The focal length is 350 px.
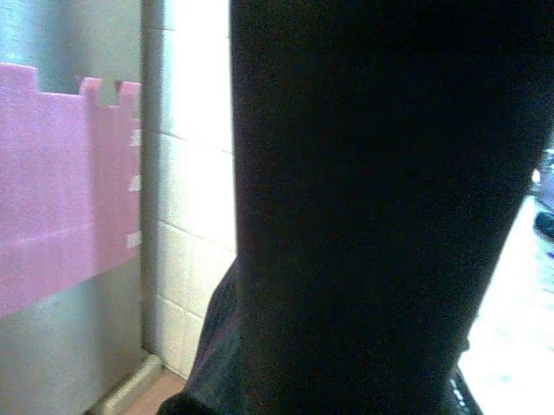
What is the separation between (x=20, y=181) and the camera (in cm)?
55.0

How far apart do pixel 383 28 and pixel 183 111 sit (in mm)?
806

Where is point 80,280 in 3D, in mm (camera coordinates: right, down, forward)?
(-389, 152, 701)

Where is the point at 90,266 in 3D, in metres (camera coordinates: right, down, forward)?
(-0.376, 0.127, 0.713)

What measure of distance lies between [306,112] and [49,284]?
733mm

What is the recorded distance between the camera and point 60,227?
631mm

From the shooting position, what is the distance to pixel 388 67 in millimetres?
58

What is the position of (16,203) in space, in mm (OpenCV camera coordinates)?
(-407, -1, 554)

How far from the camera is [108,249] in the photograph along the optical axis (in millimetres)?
743

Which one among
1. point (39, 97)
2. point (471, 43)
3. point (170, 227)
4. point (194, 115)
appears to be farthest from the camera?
point (170, 227)

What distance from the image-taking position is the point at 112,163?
69.6 centimetres

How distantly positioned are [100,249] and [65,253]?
0.077 m

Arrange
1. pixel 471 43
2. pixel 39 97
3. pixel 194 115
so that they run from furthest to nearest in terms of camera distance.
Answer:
pixel 194 115 → pixel 39 97 → pixel 471 43

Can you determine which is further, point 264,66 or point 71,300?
point 71,300

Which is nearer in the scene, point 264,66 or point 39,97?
point 264,66

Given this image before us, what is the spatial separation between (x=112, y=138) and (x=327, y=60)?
0.712 m

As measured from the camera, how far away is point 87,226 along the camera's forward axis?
2.236 feet

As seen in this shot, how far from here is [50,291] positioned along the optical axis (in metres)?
0.647

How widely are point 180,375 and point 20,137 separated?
0.782 meters

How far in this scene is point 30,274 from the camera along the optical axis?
1.988 feet

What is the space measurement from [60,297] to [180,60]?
54.1 cm

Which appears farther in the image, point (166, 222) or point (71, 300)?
point (166, 222)

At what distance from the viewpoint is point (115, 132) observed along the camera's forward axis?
0.685 meters
